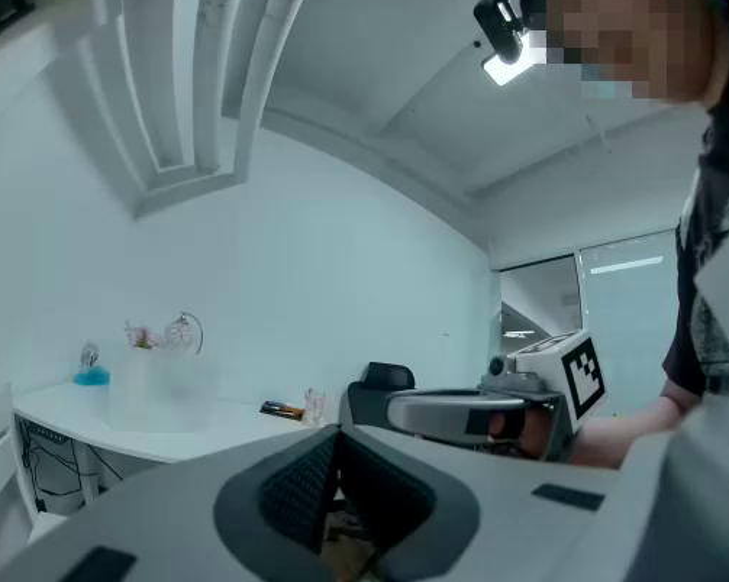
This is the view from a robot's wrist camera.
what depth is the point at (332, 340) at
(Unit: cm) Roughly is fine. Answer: 124 cm
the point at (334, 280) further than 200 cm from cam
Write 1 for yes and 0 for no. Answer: 0
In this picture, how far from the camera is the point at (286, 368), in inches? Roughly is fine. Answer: 42 in
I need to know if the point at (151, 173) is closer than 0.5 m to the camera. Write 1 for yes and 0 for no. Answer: 0
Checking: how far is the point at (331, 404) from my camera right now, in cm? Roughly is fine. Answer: 115 cm
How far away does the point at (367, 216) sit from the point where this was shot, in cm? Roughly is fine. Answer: 155 cm
